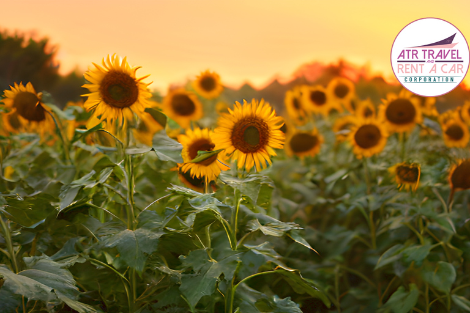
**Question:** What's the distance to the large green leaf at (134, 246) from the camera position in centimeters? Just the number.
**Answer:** 148

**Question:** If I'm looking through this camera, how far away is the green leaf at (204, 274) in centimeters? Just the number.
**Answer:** 151

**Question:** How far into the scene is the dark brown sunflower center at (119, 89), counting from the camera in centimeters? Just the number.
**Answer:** 169

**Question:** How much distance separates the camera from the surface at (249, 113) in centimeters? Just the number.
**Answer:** 171

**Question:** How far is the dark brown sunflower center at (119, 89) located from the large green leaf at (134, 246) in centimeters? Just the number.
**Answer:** 49

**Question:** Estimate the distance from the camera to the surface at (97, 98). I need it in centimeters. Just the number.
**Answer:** 171

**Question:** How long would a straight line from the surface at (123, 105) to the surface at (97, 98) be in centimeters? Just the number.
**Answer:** 8

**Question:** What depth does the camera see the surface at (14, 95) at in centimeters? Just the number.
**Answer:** 190

